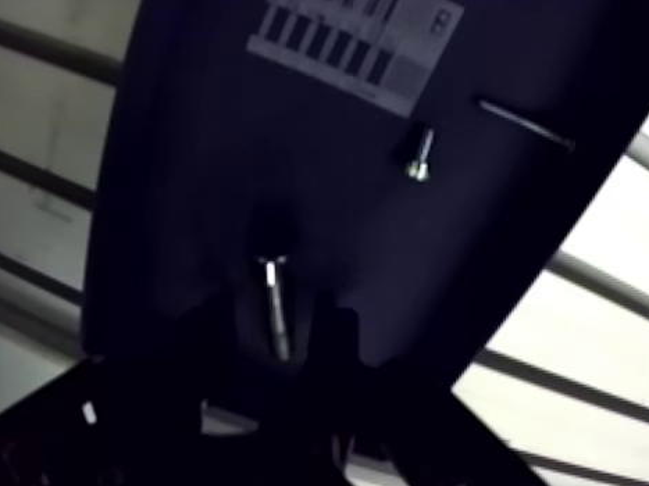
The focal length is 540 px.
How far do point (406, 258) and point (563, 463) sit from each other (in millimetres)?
158

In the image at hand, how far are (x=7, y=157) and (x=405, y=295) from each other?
16.1 centimetres

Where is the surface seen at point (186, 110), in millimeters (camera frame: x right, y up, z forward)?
(-42, 40, 154)

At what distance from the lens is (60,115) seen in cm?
16.6

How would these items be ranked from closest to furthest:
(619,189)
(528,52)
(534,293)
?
1. (528,52)
2. (619,189)
3. (534,293)

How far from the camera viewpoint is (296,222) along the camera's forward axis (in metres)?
0.170

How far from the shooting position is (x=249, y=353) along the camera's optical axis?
0.673ft

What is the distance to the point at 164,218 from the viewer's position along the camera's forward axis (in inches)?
6.92

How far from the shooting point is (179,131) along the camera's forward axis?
0.519 feet

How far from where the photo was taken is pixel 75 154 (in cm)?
17.3

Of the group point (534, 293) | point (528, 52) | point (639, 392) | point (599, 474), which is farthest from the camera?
point (599, 474)

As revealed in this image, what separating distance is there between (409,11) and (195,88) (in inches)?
2.57

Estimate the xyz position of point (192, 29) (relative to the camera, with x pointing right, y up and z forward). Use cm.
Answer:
(-3.9, 6.1, 14.1)

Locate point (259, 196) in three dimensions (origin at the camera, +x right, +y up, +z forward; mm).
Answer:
(-21, 15, 167)

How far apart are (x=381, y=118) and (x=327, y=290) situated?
63 mm

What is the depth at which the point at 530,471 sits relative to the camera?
0.290 feet

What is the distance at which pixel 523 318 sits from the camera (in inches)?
7.38

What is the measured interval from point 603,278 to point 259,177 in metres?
0.130

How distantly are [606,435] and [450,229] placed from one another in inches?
5.75

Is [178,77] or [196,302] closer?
[178,77]

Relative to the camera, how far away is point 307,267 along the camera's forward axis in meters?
0.178

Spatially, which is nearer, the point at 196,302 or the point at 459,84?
the point at 459,84

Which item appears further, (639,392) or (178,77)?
(639,392)
